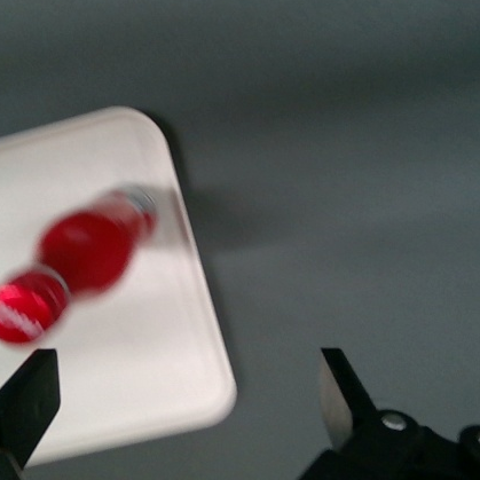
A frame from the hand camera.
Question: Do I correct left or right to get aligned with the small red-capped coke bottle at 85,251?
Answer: left

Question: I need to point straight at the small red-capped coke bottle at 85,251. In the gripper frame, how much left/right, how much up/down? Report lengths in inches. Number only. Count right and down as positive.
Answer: [-2.1, -0.9]

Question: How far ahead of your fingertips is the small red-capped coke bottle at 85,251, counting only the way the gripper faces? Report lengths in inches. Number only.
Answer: 2.6

